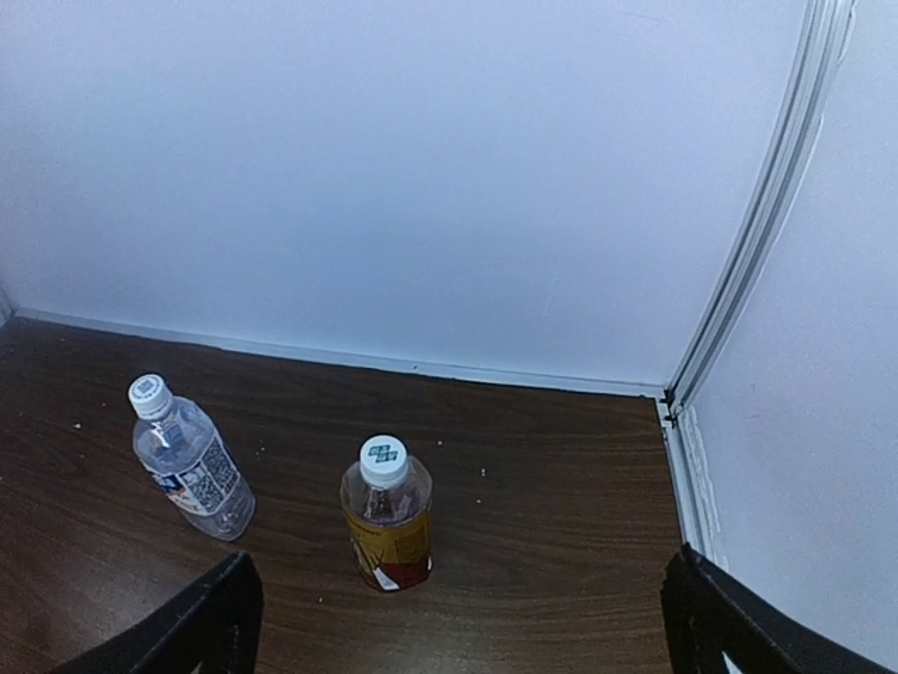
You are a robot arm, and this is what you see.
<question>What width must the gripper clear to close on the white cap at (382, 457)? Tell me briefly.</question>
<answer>The white cap at (382, 457): about 3.0 centimeters.</answer>
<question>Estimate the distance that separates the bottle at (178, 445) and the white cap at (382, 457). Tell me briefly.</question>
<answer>~16.7 centimeters</answer>
